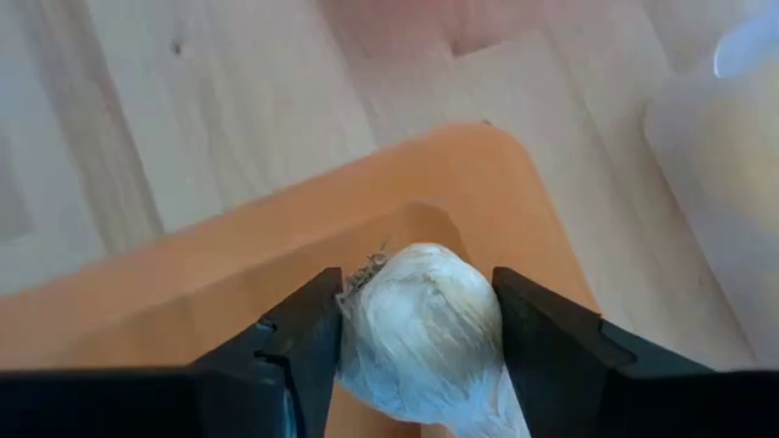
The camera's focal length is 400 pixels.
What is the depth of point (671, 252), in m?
0.17
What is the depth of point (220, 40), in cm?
17.3
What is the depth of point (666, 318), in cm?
17.0
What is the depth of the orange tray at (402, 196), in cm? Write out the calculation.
Actual size ≈ 20.8 cm
Edges: (62, 278), (554, 214)
Size in pixels = √((554 - 62)² + (278 - 214)²) = 496 px
Distance = focal length × actual size / size in pixels = 400 × 20.8 / 496 = 16.8 cm
